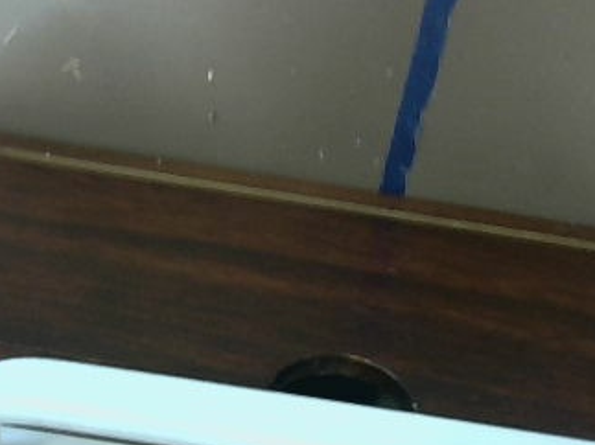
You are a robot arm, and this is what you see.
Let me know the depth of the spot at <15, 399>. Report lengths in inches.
6.7 inches
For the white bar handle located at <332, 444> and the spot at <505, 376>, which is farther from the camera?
The spot at <505, 376>
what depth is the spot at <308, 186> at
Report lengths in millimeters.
323 millimeters
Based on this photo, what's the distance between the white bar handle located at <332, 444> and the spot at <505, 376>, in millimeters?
92 millimeters
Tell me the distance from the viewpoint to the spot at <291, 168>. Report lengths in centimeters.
32.4 centimeters
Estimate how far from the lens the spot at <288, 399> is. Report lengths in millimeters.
178 millimeters
